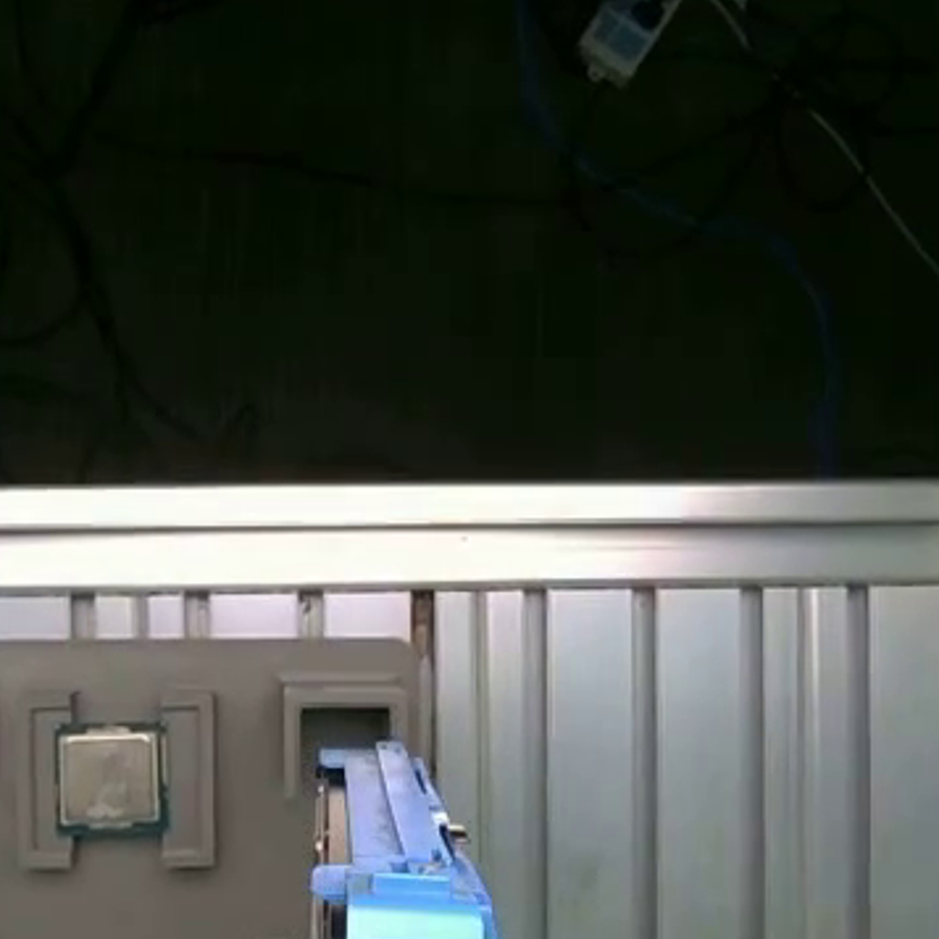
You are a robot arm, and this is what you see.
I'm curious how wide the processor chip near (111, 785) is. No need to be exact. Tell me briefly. Looks like 4 cm.
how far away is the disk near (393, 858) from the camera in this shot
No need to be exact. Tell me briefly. Around 17 cm.
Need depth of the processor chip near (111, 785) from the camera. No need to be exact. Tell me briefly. About 34 cm.
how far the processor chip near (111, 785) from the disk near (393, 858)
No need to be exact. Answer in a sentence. My estimate is 20 cm.
